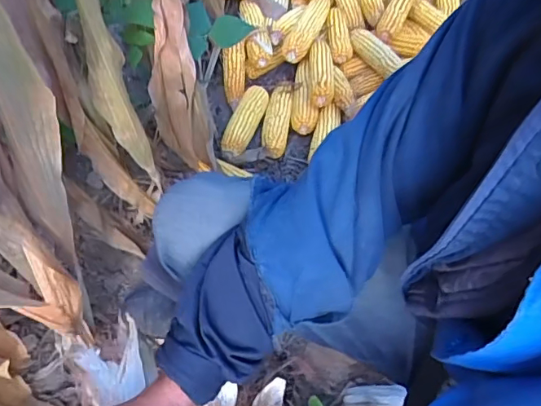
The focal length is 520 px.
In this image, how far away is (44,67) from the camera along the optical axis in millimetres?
645

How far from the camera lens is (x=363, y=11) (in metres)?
1.252

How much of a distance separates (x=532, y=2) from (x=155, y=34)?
2.165 feet

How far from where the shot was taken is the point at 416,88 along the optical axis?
346mm

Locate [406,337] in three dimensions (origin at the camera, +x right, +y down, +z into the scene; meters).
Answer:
(0.138, 0.135, 0.520)

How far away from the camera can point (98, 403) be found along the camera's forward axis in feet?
1.662

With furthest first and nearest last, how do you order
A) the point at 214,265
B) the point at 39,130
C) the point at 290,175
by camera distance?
the point at 290,175, the point at 39,130, the point at 214,265

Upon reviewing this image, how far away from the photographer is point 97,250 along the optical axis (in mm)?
979

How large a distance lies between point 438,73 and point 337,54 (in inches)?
36.91

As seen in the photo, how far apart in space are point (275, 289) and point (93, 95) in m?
0.442

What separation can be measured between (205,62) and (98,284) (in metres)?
0.582

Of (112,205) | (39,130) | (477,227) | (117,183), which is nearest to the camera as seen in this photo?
(477,227)

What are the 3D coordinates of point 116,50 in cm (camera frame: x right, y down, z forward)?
(-19.9, -19.6, 66.4)

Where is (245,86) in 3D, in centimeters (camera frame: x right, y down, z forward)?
(-6.0, -28.3, 125.0)

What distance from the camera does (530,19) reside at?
0.244 metres

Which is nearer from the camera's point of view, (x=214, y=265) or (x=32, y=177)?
(x=214, y=265)

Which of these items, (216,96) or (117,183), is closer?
(117,183)

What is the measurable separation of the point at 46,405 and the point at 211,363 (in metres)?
0.565

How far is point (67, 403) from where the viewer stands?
0.854 meters

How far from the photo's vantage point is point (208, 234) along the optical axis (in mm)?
473

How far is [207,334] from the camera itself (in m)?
0.415

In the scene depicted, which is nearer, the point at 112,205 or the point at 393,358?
the point at 393,358

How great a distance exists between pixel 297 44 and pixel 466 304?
39.99 inches
